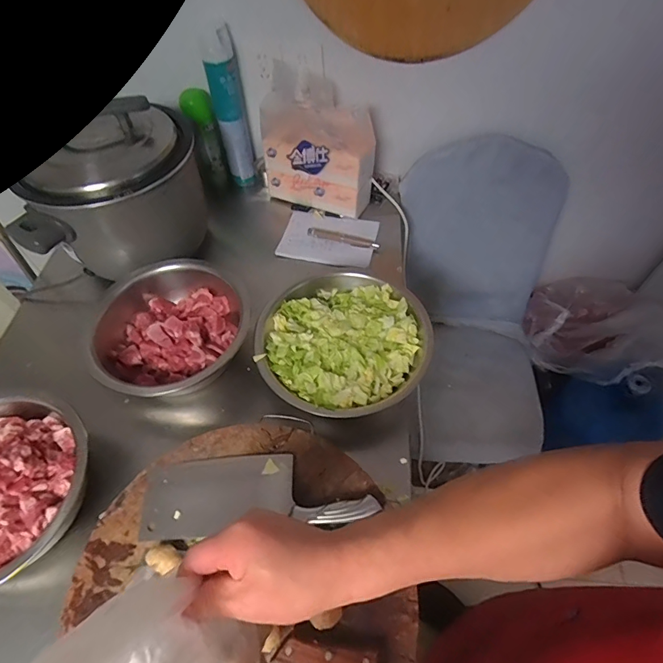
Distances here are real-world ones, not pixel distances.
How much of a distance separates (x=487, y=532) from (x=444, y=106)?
945mm

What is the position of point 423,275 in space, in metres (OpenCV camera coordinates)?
(0.272, -0.166, 1.260)

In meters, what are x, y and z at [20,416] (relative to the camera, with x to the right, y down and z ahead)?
(-0.501, 0.137, 0.684)

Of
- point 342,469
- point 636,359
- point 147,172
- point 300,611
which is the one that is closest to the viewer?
point 300,611

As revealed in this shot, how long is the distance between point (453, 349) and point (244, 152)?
0.774m

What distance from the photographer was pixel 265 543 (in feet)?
1.067

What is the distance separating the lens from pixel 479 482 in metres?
0.375

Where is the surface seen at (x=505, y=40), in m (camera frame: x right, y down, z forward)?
(0.321, -0.537, 0.782)

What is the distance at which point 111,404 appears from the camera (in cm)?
82.3

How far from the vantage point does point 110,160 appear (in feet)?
2.509

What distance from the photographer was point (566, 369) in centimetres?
120.4

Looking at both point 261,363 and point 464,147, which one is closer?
point 261,363

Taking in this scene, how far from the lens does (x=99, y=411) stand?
81.7cm

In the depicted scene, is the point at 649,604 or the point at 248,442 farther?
the point at 248,442

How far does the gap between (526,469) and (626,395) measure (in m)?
0.989

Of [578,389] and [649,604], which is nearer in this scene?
[649,604]

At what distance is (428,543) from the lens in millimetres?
330

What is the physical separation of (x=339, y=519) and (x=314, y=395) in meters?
0.192

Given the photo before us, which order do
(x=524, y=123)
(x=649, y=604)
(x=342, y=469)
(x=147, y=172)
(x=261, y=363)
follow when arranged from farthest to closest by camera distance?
(x=524, y=123) → (x=147, y=172) → (x=261, y=363) → (x=342, y=469) → (x=649, y=604)

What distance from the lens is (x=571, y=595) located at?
16.41 inches

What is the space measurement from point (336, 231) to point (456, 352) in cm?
50.8

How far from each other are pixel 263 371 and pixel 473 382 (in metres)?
0.691

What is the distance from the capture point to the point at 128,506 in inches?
22.98
